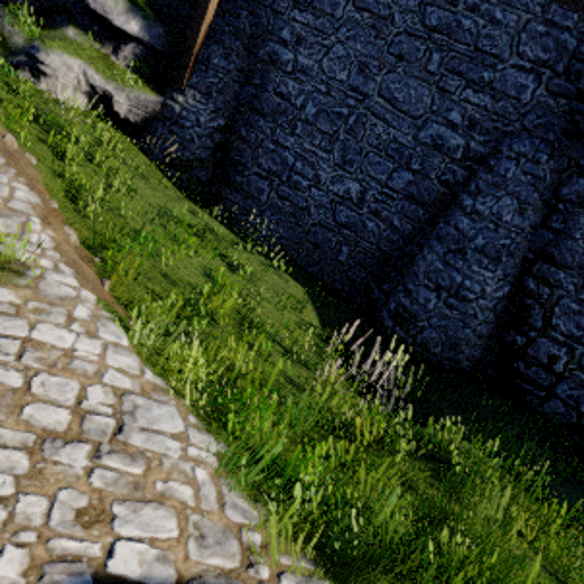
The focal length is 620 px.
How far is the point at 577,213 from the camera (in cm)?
1243

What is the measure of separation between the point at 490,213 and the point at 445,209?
1.42 m

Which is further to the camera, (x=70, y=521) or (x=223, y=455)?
(x=223, y=455)

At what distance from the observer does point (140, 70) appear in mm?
16677

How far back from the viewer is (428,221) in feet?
46.4

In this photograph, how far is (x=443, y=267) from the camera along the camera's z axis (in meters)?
12.7

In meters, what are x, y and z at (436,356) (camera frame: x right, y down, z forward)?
(3.03, 1.33, 12.89)

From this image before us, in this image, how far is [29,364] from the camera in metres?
4.97

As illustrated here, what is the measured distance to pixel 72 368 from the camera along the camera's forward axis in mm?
5119

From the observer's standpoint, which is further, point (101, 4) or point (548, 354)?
point (101, 4)

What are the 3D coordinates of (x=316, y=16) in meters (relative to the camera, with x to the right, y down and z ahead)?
(0.61, -6.81, 14.91)

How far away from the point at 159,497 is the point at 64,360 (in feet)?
5.03

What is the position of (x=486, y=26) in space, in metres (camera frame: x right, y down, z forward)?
(4.18, -5.72, 12.80)

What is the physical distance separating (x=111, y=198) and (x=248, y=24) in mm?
7440

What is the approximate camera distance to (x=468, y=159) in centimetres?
1345

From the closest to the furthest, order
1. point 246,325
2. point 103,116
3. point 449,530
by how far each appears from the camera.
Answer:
1. point 449,530
2. point 246,325
3. point 103,116

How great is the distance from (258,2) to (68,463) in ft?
47.2

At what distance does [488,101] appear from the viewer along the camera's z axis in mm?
13023

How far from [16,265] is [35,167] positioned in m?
4.83

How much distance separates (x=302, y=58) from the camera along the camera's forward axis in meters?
15.3

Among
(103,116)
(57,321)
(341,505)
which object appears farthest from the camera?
(103,116)

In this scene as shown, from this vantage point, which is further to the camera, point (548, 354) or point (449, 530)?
point (548, 354)

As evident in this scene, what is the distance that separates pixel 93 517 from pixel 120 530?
184 mm
